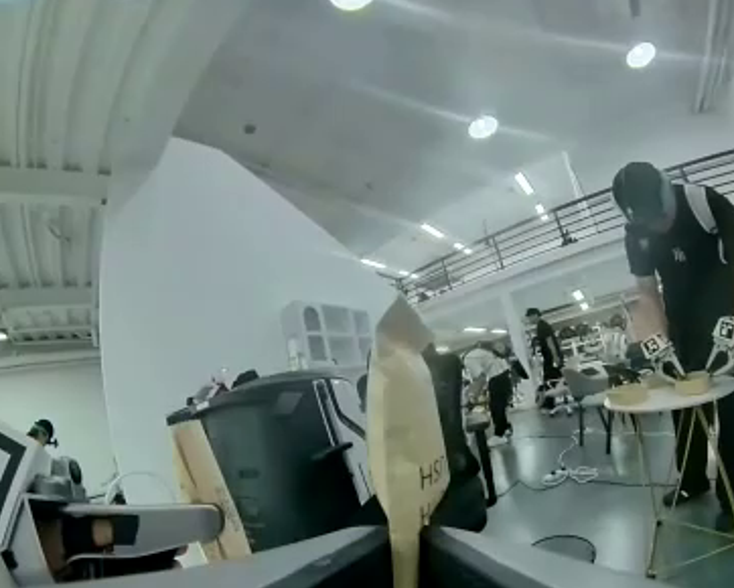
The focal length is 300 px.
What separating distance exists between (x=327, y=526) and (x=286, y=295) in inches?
89.37

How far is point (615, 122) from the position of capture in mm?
4780

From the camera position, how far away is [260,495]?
0.999m

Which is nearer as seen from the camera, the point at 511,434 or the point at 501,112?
the point at 511,434

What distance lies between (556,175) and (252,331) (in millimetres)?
7240

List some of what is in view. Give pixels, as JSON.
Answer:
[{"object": "person", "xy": [690, 331]}]

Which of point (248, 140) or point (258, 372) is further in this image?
point (248, 140)

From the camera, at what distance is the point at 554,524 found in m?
1.103

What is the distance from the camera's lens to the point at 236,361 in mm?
2175

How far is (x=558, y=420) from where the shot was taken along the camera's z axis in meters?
3.304

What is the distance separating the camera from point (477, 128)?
5004 millimetres

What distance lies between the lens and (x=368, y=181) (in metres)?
6.939

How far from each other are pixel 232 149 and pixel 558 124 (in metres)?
6.169

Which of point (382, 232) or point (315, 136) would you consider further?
point (382, 232)

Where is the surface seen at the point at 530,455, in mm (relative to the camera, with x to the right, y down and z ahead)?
(1538, 1472, 2346)

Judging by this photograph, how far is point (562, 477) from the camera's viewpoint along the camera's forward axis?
5.304ft

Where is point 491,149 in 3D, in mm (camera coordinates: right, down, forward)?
(2455, -3120, 6066)

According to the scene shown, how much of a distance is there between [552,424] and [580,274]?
3286 mm
